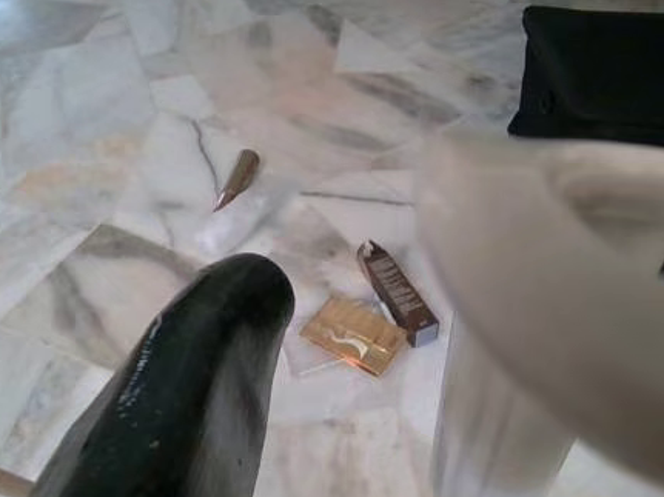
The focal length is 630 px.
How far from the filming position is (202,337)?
0.243ft

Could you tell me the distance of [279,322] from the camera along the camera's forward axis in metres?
0.102

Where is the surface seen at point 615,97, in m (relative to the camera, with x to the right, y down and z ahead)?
(0.456, -0.243, 0.985)

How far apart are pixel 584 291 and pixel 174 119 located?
4.544 ft

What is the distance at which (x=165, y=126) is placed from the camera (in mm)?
1364

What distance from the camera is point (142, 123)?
1.375 meters

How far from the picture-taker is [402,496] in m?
0.798

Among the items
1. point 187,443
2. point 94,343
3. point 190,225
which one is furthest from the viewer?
point 190,225

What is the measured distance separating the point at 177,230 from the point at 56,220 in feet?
0.757

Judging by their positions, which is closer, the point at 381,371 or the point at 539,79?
the point at 381,371

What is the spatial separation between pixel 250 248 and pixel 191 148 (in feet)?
1.054

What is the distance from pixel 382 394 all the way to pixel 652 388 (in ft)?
2.819

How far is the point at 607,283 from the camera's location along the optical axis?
7.4cm

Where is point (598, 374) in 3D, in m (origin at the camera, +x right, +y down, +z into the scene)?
(0.031, 0.015, 0.070)

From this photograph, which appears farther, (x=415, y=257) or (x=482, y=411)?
(x=415, y=257)

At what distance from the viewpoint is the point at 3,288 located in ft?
3.506

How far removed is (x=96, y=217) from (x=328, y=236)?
1.413 ft

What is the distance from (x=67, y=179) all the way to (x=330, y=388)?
0.705m

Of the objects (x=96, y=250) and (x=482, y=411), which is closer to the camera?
(x=482, y=411)

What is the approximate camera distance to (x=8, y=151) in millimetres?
1326

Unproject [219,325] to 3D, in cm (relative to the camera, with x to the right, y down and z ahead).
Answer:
(-1.4, 1.0, 7.8)

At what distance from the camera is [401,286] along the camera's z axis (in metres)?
0.978

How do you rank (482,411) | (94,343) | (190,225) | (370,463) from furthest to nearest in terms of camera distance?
(190,225), (94,343), (370,463), (482,411)
